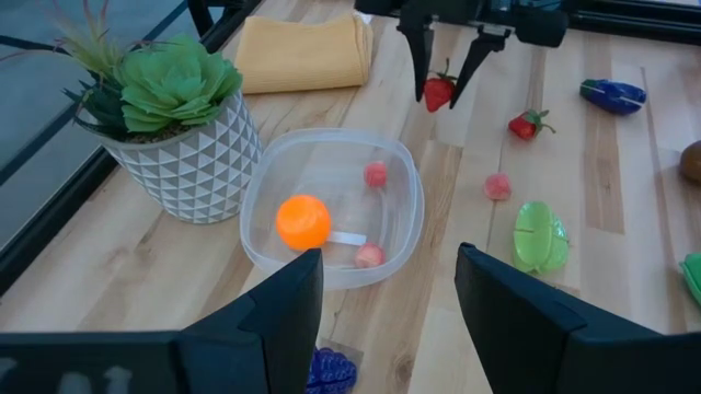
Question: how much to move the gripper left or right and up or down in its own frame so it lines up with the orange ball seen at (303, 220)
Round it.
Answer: Left: 6 cm, down: 7 cm.

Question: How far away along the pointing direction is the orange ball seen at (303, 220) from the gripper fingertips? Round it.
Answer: Roughly 21 cm.

